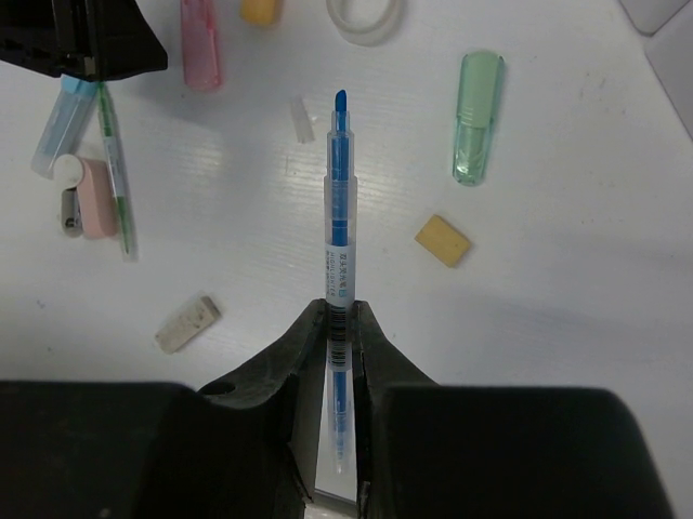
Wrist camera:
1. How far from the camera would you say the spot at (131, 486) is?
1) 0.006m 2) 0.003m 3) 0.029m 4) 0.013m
3
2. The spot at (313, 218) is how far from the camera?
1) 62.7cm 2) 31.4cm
2
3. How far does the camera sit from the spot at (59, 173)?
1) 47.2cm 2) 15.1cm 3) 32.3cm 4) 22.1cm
3
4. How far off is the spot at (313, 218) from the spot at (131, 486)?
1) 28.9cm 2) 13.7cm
1
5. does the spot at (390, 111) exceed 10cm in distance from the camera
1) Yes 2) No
1
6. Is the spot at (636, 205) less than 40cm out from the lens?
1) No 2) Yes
2
